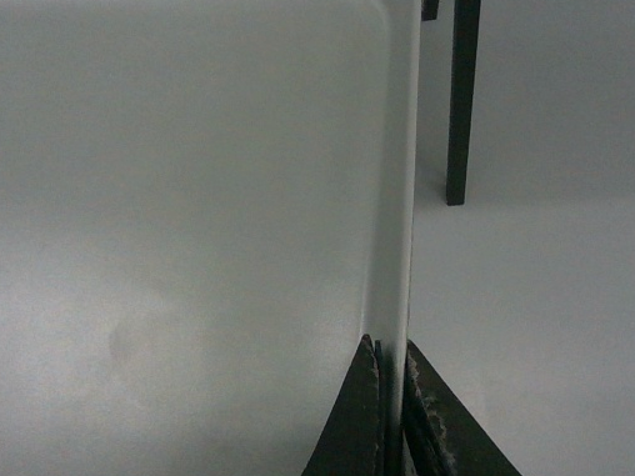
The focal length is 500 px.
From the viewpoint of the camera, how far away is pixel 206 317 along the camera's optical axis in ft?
0.37

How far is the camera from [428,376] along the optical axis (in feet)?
0.28

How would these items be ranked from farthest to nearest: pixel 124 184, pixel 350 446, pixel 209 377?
pixel 124 184, pixel 209 377, pixel 350 446

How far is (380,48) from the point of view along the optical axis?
144 millimetres

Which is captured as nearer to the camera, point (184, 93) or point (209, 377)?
point (209, 377)

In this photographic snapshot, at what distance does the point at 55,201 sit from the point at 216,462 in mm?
79

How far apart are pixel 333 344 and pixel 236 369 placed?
21 mm

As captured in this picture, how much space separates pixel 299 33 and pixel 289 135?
0.125ft

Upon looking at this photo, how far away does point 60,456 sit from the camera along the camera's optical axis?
0.10 m

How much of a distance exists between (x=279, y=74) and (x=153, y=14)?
1.98 inches

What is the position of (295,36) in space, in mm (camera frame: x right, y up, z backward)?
(-7, 60, -150)

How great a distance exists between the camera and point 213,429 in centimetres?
10.3

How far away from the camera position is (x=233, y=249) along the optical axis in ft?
0.39

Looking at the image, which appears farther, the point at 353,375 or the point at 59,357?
the point at 59,357

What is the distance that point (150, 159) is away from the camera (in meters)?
0.14

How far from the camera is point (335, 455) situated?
0.07 metres

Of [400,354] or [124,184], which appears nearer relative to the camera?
[400,354]

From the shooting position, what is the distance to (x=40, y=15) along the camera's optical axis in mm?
167

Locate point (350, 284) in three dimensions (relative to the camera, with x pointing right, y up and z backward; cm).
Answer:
(0.7, -1.0, -11.3)

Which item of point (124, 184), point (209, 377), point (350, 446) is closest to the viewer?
point (350, 446)

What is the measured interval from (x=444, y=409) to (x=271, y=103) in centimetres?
9.6

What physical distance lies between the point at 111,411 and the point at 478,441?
76 mm

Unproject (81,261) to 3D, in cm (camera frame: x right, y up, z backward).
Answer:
(-5.7, -0.6, -12.3)
